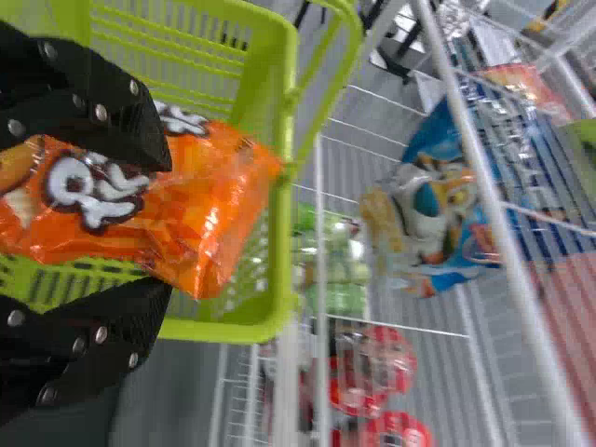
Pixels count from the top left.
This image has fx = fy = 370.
Depth comparison between point (133, 304) and point (565, 124): which is farther?
=> point (565, 124)
How far is point (424, 217) from where the picture was taken?
=> ~0.472 m
quick check: point (536, 223) or point (467, 167) closer to cam?
=> point (536, 223)
Point (424, 217) and point (467, 167): distance?
=> ~0.081 m
Report the point-to-point distance between point (497, 142) and point (536, 223).
=> ~0.110 m
What's the depth of point (546, 191) in this frame?
=> ~0.385 m
Report the depth value at point (497, 142).
=> ~0.434 m
How far do you reckon point (546, 191) is from point (565, 124)?
=> ~0.107 m
